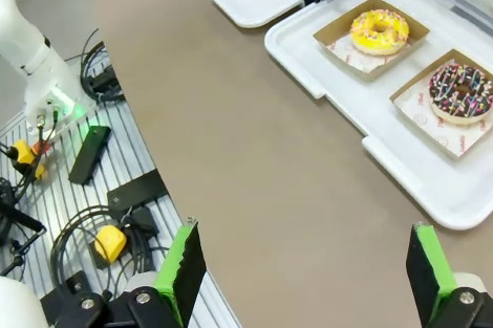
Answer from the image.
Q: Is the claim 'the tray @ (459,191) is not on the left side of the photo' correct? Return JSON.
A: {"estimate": "yes"}
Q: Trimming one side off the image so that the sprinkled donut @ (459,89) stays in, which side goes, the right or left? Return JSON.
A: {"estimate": "left"}
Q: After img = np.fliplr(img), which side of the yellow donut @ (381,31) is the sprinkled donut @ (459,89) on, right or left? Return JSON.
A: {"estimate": "left"}
